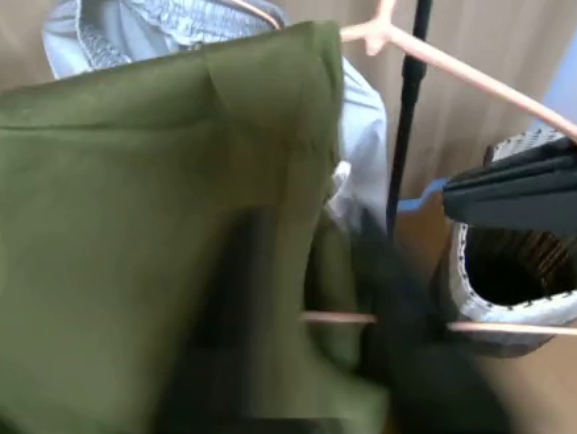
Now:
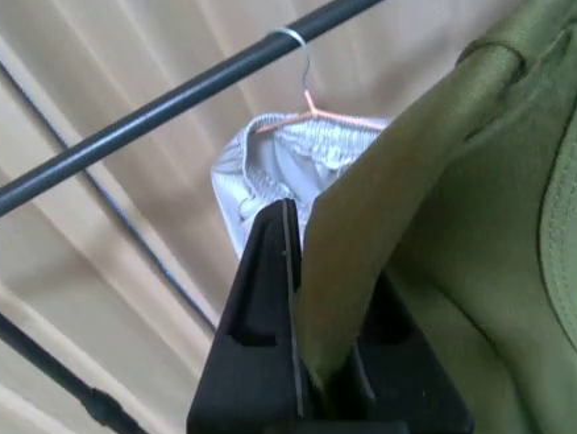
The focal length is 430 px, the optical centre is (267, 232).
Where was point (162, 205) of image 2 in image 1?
out of view
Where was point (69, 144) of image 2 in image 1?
out of view
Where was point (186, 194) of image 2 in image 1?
[13, 58]
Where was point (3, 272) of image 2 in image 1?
out of view
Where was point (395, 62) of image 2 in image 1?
out of view
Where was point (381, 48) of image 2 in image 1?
out of view
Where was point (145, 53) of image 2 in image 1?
out of view
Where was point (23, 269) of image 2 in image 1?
out of view
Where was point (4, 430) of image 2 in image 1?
out of view
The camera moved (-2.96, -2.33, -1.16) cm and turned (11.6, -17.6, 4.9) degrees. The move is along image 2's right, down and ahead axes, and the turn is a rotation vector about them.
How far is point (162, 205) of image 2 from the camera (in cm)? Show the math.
Same point in image 1: out of view, so can't triangulate
Estimated depth ≈ 71.0 cm
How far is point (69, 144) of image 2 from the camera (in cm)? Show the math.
Same point in image 1: out of view, so can't triangulate
Estimated depth ≈ 60.9 cm
